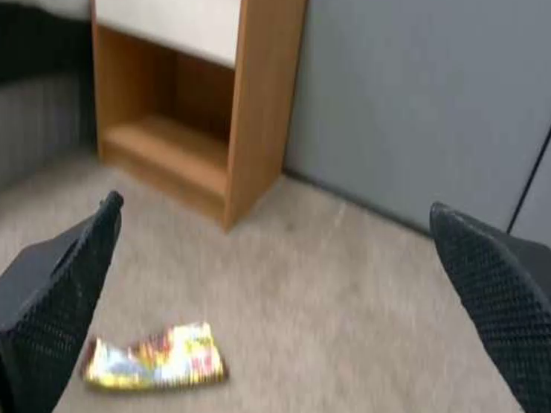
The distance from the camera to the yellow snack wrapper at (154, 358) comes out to 0.505 metres.
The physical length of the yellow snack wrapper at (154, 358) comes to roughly 0.184 metres.
